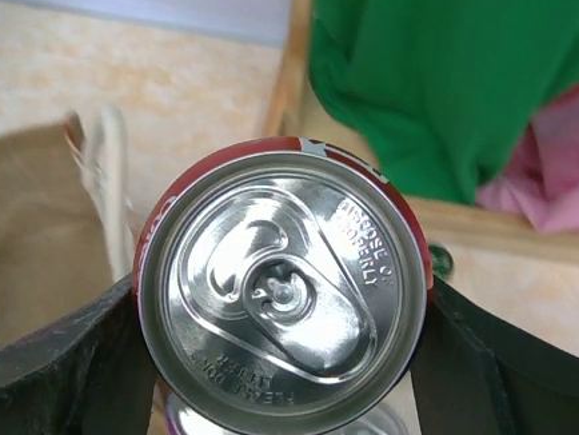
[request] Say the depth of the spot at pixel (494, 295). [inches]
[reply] Approximately 19.4 in
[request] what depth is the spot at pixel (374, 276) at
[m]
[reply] Approximately 0.101 m
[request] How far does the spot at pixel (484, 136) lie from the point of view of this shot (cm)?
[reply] Approximately 39.2 cm
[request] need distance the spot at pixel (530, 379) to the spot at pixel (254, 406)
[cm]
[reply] Approximately 5.2 cm
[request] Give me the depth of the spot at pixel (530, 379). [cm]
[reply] Approximately 7.2 cm
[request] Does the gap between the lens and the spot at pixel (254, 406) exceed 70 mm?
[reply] Yes
